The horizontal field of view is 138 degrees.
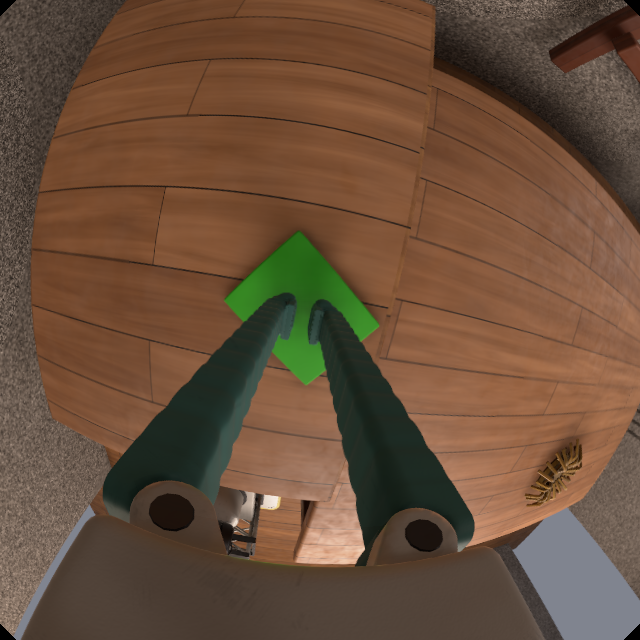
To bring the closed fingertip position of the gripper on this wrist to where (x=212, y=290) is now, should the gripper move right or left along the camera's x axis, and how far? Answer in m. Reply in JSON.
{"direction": "left", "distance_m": 0.119}

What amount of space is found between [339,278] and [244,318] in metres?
0.129

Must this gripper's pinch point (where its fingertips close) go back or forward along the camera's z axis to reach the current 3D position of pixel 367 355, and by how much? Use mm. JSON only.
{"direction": "back", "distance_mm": 135}

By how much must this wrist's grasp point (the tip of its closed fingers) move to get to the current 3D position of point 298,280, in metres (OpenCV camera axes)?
(-0.006, -0.045, 0.018)

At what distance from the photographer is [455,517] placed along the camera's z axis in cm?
5.0

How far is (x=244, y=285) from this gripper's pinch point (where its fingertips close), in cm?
8.5

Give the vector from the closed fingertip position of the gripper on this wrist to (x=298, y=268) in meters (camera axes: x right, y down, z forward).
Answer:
(-0.006, -0.060, 0.014)

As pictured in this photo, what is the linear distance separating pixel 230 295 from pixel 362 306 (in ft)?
0.548

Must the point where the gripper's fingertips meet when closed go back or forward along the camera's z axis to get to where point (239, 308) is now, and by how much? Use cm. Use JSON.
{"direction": "forward", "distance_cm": 2.2}

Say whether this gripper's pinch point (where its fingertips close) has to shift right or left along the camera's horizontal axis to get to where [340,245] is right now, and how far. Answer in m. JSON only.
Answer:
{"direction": "right", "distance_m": 0.046}

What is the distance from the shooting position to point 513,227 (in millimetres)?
419

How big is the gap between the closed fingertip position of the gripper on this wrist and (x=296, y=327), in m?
0.036

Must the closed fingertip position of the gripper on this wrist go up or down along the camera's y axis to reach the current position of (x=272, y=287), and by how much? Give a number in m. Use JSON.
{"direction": "up", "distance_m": 0.037}

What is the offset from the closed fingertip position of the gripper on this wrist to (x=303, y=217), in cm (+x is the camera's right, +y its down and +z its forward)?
(0.0, -12.3, 0.7)

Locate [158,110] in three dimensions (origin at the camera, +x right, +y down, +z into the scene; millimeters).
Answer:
(-237, -307, 252)

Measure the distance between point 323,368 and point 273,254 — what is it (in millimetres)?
161

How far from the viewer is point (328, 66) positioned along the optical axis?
253 millimetres

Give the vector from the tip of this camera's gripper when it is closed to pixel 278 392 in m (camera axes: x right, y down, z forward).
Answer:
(-0.039, 0.105, 0.062)

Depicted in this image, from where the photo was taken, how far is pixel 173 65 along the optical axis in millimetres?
230

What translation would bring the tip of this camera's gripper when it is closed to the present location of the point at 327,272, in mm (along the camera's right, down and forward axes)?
(29, -55, 17)
